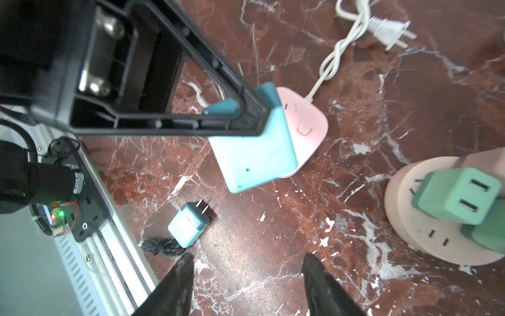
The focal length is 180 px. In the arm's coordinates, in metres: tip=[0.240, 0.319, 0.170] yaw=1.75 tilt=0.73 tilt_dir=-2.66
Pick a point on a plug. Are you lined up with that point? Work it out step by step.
Plug: pixel (254, 153)
Going straight down, the gripper lands at: (273, 224)
Offset right in the picture ≈ 0.009 m, ignoring height (the point only appears left of the landing spot because of the viewpoint)
Offset up in the picture ≈ 0.051 m
Picture right, in the arm's axes = (cos(yaw), sin(yaw)) = (cos(1.75), sin(1.75)) = (-0.178, 0.984)
Picture up, in the arm's axes = (-sin(yaw), cos(yaw)) = (-0.984, -0.178)
Move = offset right * picture right + offset up * picture up = 0.009 * (-0.178, 0.984) + 0.051 * (-0.984, -0.178) = (-0.052, 0.000) m
Target = tip + move = (0.240, 0.319) + (-0.052, 0.000) = (0.188, 0.319) m
Distance to move = sqrt((-0.052)^2 + 0.000^2) = 0.052 m
Lined up (within 0.02 m)? 0.052 >= 0.02, so no
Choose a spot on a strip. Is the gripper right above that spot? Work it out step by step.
Strip: pixel (303, 131)
Going straight down, the gripper lands at: (273, 224)
Offset right in the picture ≈ 0.045 m
Offset up in the picture ≈ 0.111 m
Picture right, in the arm's axes = (cos(yaw), sin(yaw)) = (cos(1.75), sin(1.75)) = (-0.178, 0.984)
Picture up, in the arm's axes = (-sin(yaw), cos(yaw)) = (-0.984, -0.178)
Move = offset right * picture right + offset up * picture up = 0.045 * (-0.178, 0.984) + 0.111 * (-0.984, -0.178) = (-0.117, 0.025) m
Target = tip + move = (0.240, 0.319) + (-0.117, 0.025) = (0.123, 0.344) m
Distance to move = sqrt((-0.117)^2 + 0.025^2) = 0.120 m
Lined up (within 0.02 m)? 0.120 >= 0.02, so no
